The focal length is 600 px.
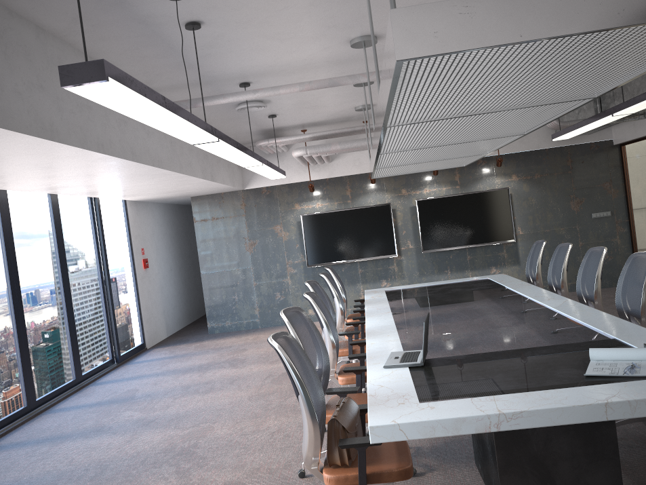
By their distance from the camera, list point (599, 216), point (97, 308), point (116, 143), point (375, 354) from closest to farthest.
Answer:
point (375, 354) < point (116, 143) < point (97, 308) < point (599, 216)

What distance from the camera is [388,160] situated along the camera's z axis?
21.0 ft

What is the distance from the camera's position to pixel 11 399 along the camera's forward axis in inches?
256

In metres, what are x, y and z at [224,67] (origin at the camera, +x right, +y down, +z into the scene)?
(-0.96, -1.69, 5.77)

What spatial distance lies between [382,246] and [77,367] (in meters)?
5.32

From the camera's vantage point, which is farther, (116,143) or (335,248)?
(335,248)

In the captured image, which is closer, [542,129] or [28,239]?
[28,239]

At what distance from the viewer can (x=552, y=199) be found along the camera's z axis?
34.6 feet

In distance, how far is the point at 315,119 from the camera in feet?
30.3

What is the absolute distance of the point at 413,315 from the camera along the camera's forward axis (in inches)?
228

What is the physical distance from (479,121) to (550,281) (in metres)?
3.35

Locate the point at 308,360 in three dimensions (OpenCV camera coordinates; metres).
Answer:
(-0.08, 0.68, 3.45)

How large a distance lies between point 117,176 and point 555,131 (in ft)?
24.6

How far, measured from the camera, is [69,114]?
4.44 m

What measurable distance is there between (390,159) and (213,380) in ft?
11.3

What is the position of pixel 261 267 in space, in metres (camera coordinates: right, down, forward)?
(-1.11, 0.46, 10.91)

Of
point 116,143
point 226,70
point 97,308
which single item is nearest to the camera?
point 116,143

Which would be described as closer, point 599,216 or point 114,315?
point 114,315

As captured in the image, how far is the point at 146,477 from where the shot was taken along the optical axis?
454cm

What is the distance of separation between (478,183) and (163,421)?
6.95 meters

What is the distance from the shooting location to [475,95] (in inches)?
129

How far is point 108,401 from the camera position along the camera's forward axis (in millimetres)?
7018

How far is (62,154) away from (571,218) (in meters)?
8.63
